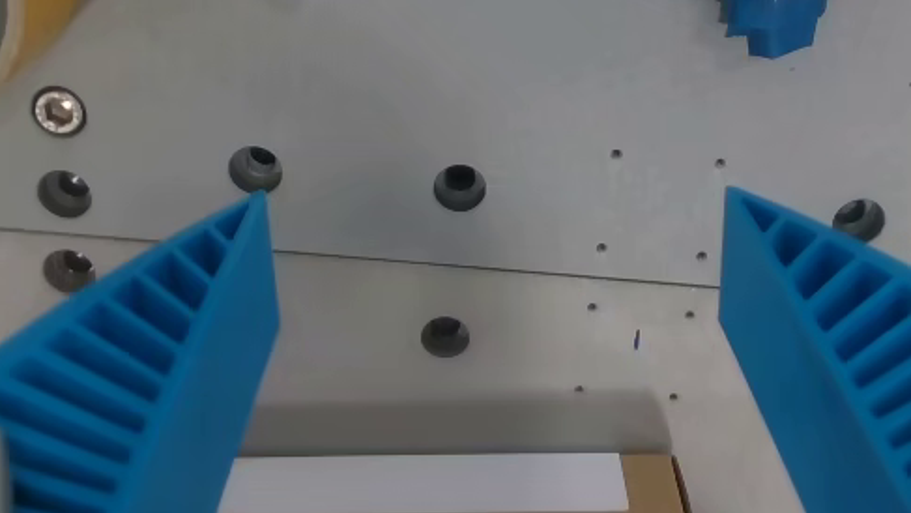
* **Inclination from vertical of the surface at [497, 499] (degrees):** 1
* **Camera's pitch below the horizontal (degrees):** 62
